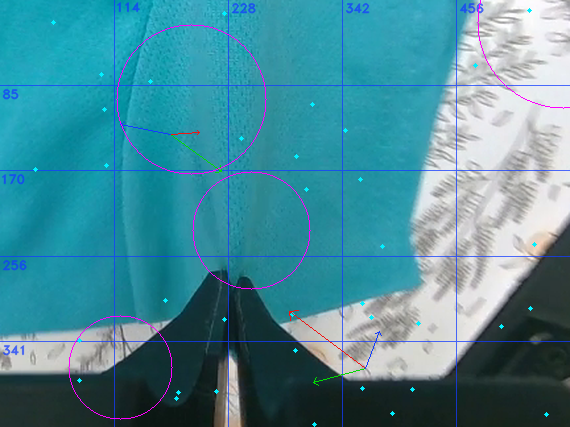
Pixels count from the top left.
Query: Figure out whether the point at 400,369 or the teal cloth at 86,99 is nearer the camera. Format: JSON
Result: {"result": "teal cloth at 86,99"}
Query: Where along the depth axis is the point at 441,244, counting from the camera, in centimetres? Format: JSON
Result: {"result_cm": 18.9}
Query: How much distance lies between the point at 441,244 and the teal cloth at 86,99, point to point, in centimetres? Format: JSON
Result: {"result_cm": 12.8}
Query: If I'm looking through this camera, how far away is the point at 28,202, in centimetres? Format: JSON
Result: {"result_cm": 15.7}
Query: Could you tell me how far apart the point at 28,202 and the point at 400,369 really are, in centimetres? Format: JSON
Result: {"result_cm": 15.5}
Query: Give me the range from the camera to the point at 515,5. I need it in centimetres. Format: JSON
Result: {"result_cm": 15.5}
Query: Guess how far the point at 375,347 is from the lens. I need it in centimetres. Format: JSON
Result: {"result_cm": 20.7}
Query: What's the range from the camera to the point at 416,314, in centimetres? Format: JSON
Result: {"result_cm": 20.2}
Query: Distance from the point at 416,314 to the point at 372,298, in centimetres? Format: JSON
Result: {"result_cm": 2.1}
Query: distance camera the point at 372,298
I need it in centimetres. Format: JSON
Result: {"result_cm": 19.4}
